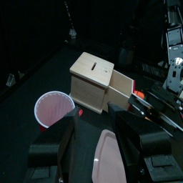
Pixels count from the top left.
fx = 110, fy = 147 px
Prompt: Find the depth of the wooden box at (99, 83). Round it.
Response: 41 cm.

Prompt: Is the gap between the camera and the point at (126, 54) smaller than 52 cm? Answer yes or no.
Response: No.

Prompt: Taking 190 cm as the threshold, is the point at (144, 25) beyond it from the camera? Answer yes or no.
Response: No.

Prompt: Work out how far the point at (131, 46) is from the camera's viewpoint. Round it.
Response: 68 cm.

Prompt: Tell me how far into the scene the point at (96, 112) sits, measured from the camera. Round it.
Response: 48 cm.

